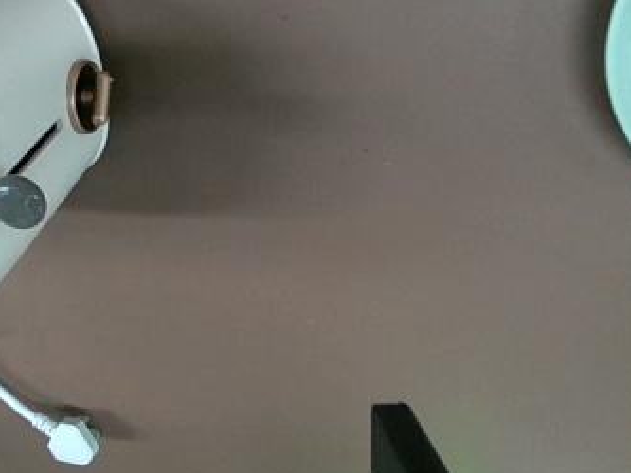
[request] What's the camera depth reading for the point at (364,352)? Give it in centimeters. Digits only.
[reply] 50.4
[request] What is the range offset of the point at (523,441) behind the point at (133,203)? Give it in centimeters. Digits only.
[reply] 7.7
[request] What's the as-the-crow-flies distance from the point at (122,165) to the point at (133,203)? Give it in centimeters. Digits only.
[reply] 2.8
